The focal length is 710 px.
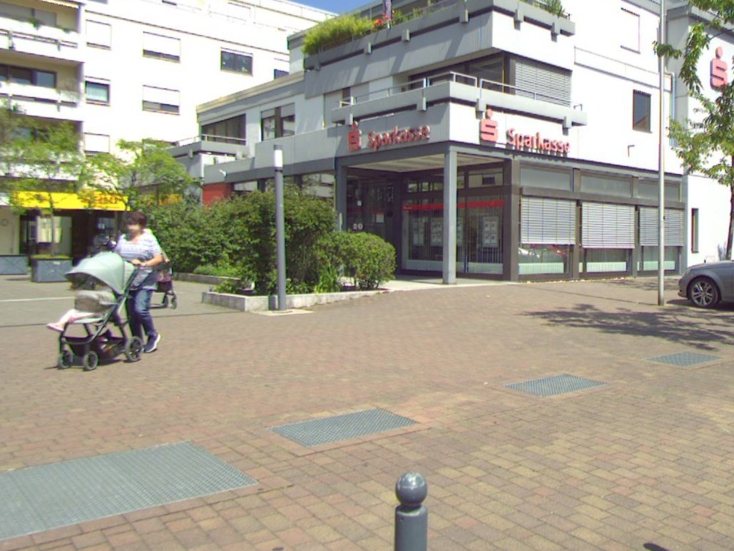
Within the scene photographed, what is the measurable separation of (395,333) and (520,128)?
34.6ft

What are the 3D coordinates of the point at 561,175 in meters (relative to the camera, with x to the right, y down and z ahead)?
(5.61, -2.78, 19.85)

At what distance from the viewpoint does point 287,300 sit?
1439 cm

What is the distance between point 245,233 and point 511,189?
7719 millimetres

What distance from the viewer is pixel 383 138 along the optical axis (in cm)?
1932

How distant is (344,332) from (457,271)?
11084 millimetres

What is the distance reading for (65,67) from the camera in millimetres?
36409

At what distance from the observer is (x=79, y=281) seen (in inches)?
306

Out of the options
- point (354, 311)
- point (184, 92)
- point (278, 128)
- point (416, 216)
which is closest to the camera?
point (354, 311)

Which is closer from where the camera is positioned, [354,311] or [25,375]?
[25,375]

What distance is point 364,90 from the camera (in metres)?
23.7

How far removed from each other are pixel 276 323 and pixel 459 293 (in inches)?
200

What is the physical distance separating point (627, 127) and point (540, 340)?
15610mm

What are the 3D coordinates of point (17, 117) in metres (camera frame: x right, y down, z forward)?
(-15.79, -7.04, 35.09)

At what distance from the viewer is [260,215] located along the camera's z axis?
14356 mm

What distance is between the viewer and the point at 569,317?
38.4ft

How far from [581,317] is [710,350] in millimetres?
3102

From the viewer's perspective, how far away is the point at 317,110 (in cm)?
2603

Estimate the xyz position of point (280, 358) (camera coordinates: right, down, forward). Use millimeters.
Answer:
(-910, 865, 8020)

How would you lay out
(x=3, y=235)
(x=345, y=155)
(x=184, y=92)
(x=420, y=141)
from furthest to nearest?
(x=184, y=92)
(x=3, y=235)
(x=345, y=155)
(x=420, y=141)

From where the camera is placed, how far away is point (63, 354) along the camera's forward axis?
762 cm

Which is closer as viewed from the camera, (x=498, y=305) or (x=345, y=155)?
(x=498, y=305)

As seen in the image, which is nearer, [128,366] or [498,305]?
[128,366]
